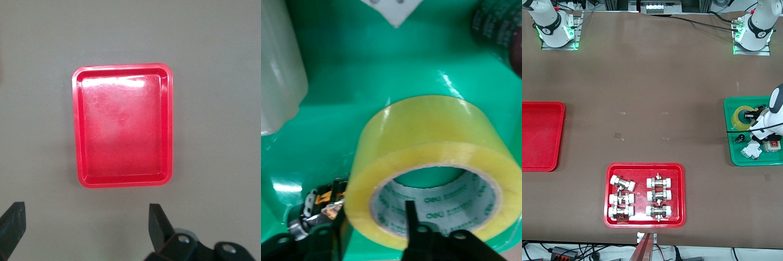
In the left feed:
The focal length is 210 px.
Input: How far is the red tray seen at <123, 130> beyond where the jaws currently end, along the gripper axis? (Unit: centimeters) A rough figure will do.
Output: 44 cm
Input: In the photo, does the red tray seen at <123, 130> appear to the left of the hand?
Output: No
